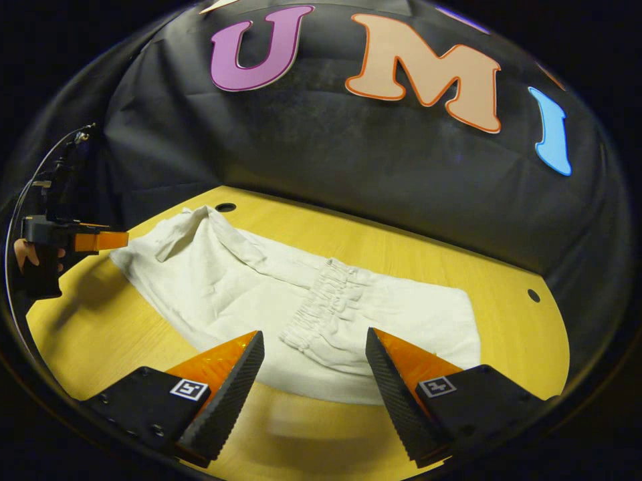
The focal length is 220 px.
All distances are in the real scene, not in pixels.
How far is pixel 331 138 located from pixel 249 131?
21.6cm

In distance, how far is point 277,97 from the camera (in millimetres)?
382

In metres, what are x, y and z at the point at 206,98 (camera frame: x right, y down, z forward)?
(-0.312, -0.454, 0.405)

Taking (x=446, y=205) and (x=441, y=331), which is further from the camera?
(x=446, y=205)

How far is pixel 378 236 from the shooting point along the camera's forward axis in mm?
483

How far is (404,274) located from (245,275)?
276 mm

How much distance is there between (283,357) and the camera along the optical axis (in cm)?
19.0

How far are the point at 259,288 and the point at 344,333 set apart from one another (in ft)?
0.430

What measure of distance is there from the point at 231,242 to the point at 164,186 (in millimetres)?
564

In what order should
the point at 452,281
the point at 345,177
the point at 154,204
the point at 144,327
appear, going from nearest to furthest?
the point at 144,327 → the point at 452,281 → the point at 345,177 → the point at 154,204

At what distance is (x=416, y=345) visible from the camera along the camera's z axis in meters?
0.202

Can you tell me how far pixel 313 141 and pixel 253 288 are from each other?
0.382m

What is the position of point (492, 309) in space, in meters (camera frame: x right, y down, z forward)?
(0.335, 0.148, 0.296)

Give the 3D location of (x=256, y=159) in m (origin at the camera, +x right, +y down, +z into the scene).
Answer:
(-0.170, -0.246, 0.514)

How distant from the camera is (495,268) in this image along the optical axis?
0.420m

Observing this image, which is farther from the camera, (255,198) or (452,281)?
(255,198)

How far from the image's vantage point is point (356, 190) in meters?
0.490

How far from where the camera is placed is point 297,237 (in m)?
0.436

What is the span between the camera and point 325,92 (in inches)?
13.93

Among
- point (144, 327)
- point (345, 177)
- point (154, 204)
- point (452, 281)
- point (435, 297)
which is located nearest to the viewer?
point (144, 327)

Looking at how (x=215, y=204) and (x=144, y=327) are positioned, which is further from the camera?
(x=215, y=204)

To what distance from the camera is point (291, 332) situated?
7.96 inches

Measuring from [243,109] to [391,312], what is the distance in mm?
584
